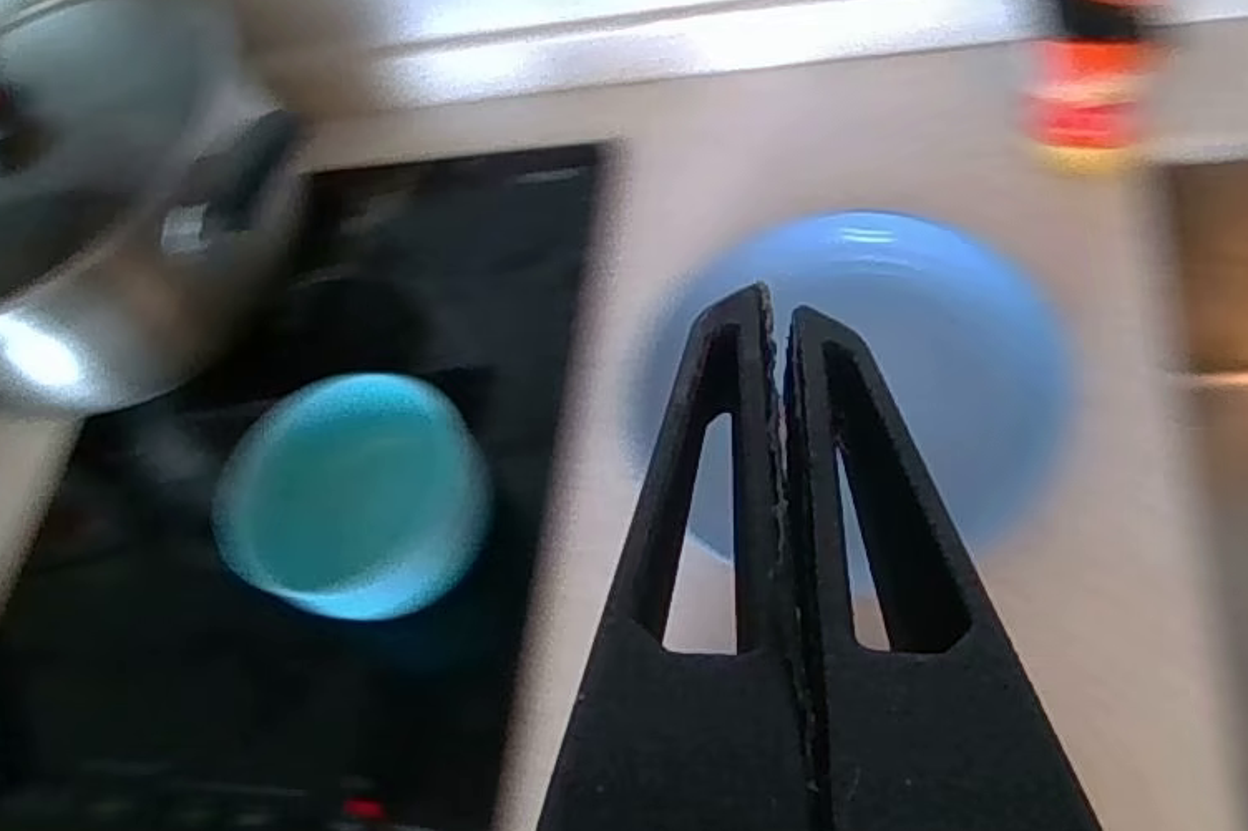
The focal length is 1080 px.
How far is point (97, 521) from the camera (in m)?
0.594
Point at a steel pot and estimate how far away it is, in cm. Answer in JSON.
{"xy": [63, 216], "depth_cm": 57.4}
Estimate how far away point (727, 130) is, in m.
0.647
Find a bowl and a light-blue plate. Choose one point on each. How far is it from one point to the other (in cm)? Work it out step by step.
Bowl: pixel (352, 496), depth ≈ 54.4 cm
Light-blue plate: pixel (943, 329), depth ≈ 52.9 cm
Gap in the image plane ≈ 30.5 cm
Depth gap = 54.4 - 52.9 = 1.5 cm
Distance = sqrt(gap in the image plane^2 + depth gap^2) = sqrt(30.5^2 + 1.5^2) = 30.5 cm
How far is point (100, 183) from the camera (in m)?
0.582
